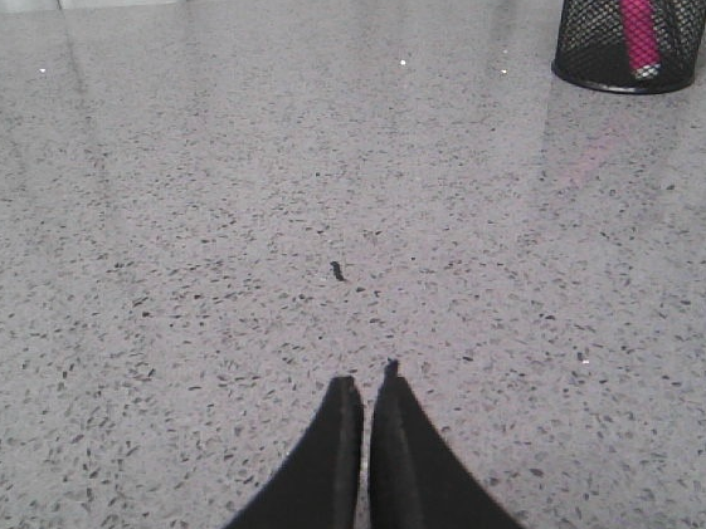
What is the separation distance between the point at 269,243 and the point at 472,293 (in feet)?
0.267

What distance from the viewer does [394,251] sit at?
23.5 cm

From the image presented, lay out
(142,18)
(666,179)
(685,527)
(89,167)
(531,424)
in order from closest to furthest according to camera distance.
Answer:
(685,527)
(531,424)
(666,179)
(89,167)
(142,18)

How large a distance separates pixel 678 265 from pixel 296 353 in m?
0.139

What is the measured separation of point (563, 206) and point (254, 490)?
16.9cm

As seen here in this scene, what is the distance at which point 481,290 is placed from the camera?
0.213m

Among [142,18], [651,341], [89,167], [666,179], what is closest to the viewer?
[651,341]

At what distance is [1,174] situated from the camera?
11.78 inches

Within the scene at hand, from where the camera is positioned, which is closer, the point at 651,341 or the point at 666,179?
the point at 651,341

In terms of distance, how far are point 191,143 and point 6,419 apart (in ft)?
0.576

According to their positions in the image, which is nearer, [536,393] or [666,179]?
[536,393]

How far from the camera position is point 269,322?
205mm

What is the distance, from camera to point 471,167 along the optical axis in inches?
11.24

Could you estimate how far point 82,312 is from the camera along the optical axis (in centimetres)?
21.4

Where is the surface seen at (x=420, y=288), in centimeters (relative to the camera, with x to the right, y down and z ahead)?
(2.4, 0.8, 21.6)

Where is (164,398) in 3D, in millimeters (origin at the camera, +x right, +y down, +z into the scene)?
(-54, 38, 181)

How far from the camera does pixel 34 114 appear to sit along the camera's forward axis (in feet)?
1.171

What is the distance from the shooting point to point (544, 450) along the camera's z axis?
6.36 inches

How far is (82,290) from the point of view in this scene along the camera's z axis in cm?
22.4

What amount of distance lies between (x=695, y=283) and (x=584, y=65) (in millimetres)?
187

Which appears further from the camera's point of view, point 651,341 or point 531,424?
point 651,341

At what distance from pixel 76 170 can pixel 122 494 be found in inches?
7.49

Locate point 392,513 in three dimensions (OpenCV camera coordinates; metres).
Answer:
(0.005, 0.033, 0.083)
